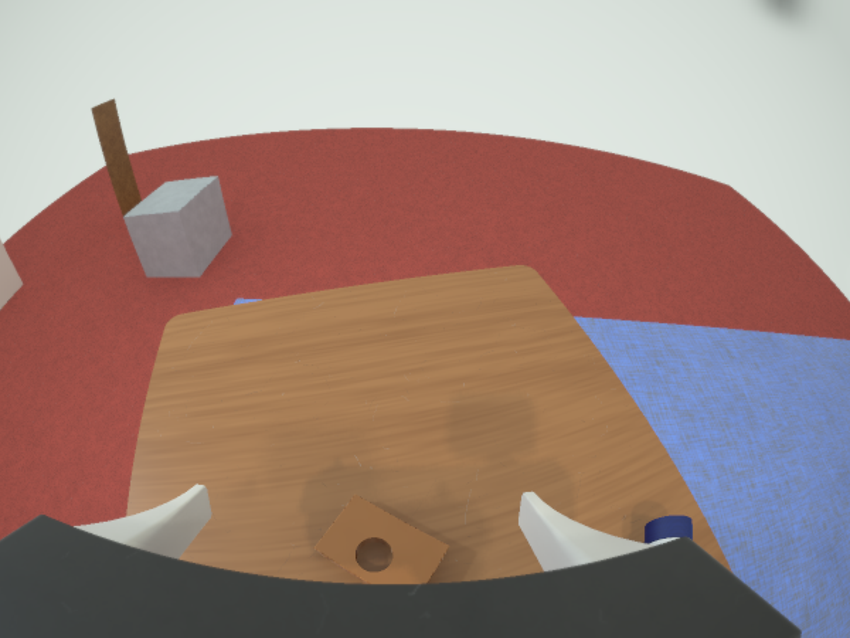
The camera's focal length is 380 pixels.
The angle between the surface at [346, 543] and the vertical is 90 degrees.
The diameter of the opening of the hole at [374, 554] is 2.0 cm.
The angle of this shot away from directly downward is 48 degrees.
